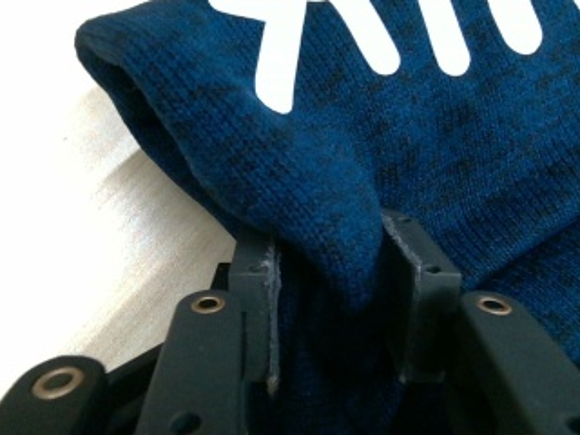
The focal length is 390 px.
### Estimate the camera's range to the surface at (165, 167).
about 103 millimetres

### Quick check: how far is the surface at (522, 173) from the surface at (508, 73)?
about 33 millimetres

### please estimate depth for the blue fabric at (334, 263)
about 83 millimetres

